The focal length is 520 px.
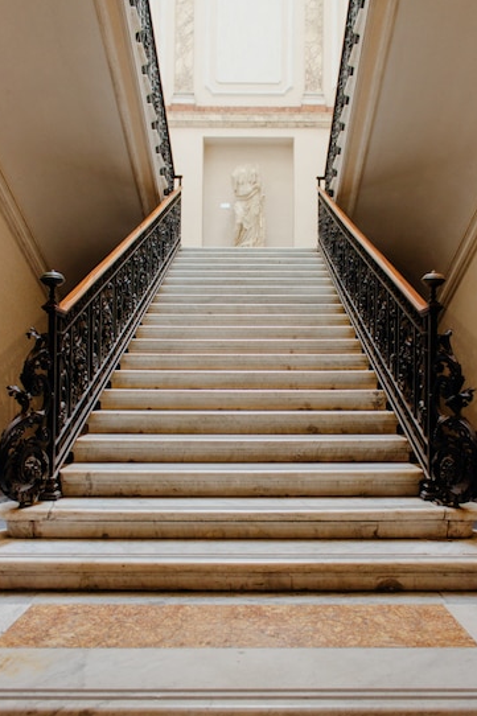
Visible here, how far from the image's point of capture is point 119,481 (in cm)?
252

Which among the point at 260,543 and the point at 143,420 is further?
the point at 143,420

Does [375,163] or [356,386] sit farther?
[375,163]

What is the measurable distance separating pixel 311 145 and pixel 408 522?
7875mm

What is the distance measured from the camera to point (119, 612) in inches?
69.2

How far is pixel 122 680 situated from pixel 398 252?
5424 mm

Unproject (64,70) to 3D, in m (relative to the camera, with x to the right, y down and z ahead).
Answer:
(-1.27, -2.09, 3.92)

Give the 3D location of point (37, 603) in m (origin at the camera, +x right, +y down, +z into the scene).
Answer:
(-0.71, 0.87, 1.84)

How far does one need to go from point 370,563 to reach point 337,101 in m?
5.05

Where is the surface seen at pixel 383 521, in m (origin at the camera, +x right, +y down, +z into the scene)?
(0.62, 0.70, 2.20)

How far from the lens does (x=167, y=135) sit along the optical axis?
20.5ft

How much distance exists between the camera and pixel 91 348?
127 inches

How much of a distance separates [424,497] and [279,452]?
770mm

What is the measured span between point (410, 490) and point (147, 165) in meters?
4.43

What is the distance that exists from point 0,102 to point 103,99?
3.36 feet

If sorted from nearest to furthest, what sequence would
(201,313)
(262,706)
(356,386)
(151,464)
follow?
(262,706) < (151,464) < (356,386) < (201,313)

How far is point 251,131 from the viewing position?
8968mm

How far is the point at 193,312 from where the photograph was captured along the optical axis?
4591 mm

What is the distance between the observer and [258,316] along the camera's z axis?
4.36 metres

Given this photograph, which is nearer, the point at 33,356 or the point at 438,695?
the point at 438,695

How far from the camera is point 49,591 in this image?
1948mm

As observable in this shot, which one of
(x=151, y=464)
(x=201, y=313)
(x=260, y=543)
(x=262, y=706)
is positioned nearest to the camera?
(x=262, y=706)

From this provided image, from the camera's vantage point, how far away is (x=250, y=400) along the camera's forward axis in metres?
3.27
